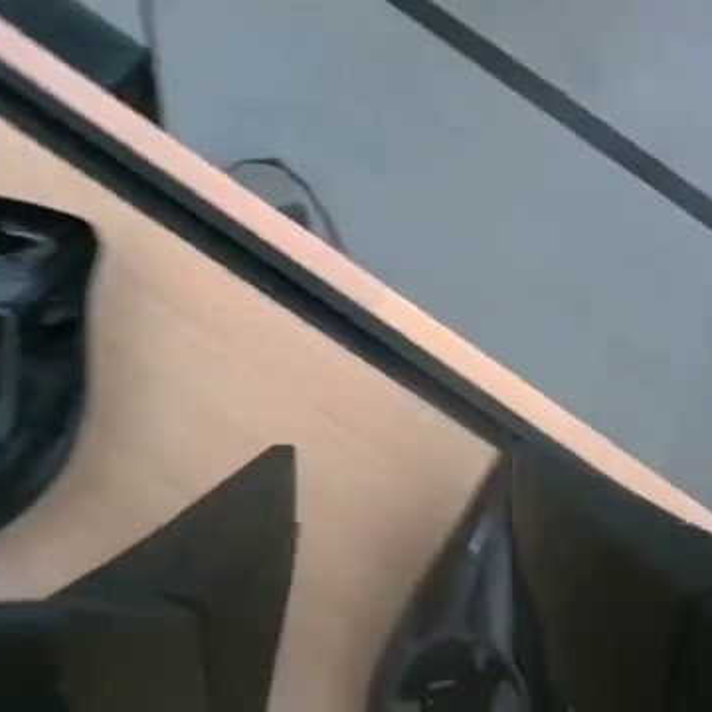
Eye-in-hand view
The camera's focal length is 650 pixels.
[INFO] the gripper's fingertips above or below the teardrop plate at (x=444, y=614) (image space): above
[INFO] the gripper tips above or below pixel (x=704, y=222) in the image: below
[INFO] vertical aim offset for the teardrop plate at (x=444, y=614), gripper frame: 5.8 centimetres down
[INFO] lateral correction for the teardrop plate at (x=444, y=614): right
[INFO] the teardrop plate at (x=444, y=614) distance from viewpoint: 15.8 centimetres
